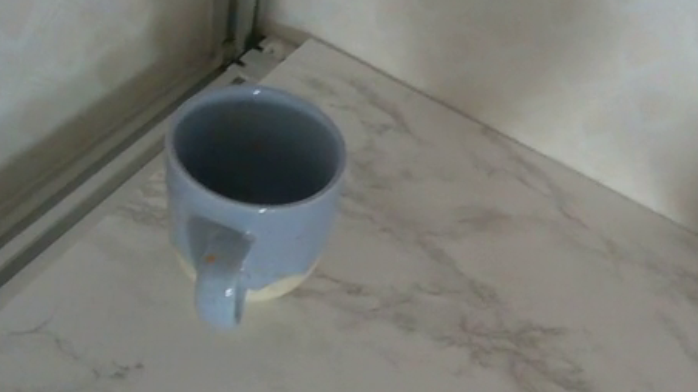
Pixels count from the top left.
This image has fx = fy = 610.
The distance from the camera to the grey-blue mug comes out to 34 cm.
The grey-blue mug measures 8 cm across.
